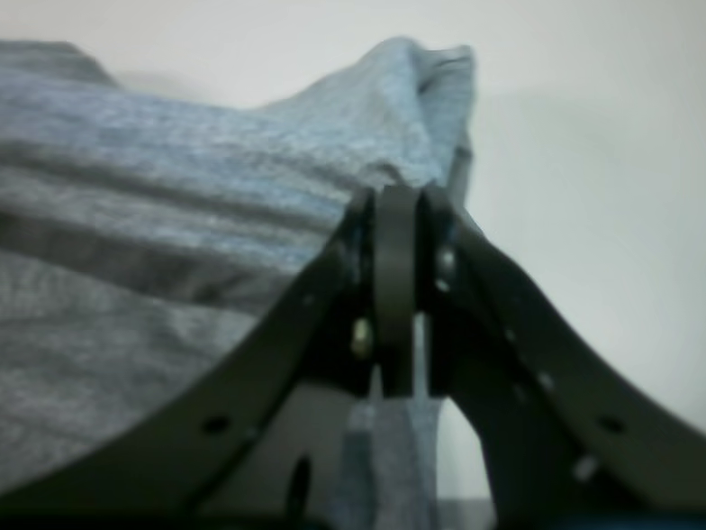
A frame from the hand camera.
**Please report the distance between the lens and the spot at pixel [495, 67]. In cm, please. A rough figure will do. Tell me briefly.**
Close to 23 cm.

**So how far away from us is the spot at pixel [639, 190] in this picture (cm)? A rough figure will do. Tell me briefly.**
Roughly 22 cm from the viewpoint.

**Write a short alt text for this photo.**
Dark gripper at a folded grey cloth on a light surface.

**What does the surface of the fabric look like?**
Mottled, heathered grey with folds

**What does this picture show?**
A black gripper reaches in from the bottom of the view over a rumpled grey piece of fabric on a plain pale surface.

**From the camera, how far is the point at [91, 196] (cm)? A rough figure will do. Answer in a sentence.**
It's roughly 20 cm from the lens.

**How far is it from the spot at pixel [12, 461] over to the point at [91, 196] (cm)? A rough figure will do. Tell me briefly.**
roughly 10 cm

